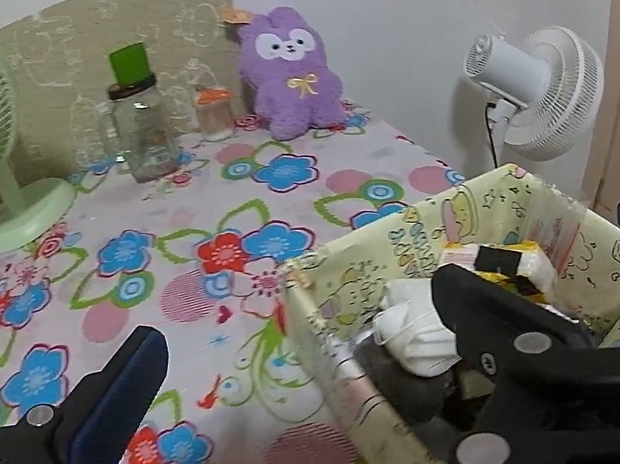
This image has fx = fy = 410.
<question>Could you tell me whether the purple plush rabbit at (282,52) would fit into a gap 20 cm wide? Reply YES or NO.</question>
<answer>YES.</answer>
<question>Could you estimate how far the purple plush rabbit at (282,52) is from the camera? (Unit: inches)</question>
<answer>22.0</answer>
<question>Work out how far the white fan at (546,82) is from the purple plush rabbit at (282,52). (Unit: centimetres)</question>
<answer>49.6</answer>
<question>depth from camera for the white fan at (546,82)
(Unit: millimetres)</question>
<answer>672</answer>
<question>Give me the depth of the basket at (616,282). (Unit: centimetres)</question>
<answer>21.9</answer>
